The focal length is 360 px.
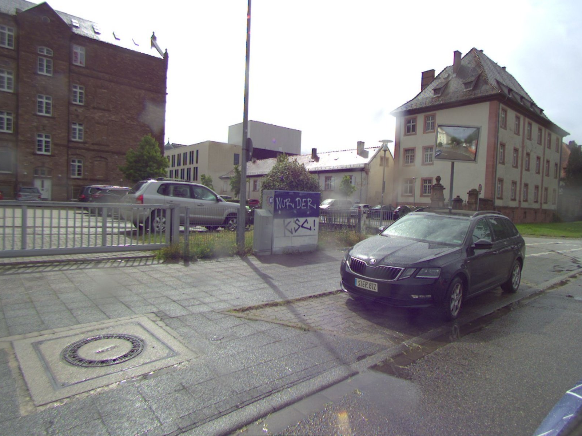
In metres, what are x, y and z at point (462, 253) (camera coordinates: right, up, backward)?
(2.50, -0.50, -5.31)

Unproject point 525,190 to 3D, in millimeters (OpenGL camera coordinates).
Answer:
(25230, 2864, -39093)

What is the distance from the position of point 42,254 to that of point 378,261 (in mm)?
6166

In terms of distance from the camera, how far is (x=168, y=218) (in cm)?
840

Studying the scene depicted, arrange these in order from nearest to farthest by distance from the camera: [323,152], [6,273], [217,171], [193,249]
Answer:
[6,273], [193,249], [323,152], [217,171]

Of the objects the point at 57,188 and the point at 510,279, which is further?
the point at 57,188

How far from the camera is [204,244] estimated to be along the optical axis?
27.6ft

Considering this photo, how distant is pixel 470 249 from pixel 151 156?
3463cm

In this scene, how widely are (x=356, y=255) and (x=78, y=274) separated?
468 centimetres

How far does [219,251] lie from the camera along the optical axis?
8.66 m

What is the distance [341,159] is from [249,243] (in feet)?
138

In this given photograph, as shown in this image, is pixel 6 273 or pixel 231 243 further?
pixel 231 243

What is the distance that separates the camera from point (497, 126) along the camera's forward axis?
33363mm

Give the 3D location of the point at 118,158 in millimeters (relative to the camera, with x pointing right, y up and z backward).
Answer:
(-19722, 6568, -40954)

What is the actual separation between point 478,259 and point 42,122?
42341mm

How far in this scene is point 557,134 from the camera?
4599cm

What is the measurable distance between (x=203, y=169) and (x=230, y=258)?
74.2 meters

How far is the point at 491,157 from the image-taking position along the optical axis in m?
33.7

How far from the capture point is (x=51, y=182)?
3670 cm

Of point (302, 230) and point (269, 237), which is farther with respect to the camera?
point (302, 230)

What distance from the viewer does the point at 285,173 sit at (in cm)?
1288

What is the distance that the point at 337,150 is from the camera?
52745 millimetres

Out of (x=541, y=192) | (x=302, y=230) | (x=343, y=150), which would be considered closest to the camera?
(x=302, y=230)
